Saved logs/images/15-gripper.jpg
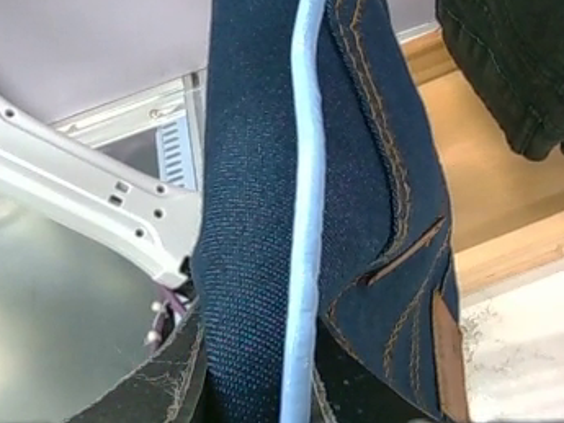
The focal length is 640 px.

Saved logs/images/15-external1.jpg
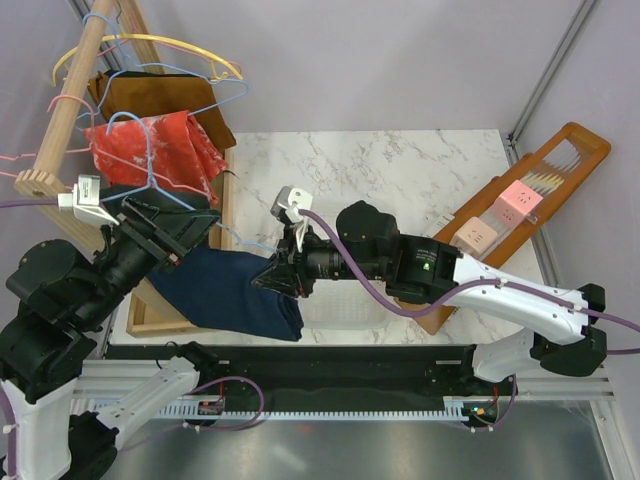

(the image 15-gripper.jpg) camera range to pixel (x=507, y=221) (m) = 0.545
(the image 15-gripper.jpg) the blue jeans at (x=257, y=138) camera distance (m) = 0.122
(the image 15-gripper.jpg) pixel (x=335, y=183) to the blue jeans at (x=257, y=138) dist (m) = 0.019
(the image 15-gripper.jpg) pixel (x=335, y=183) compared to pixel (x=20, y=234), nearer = pixel (x=335, y=183)
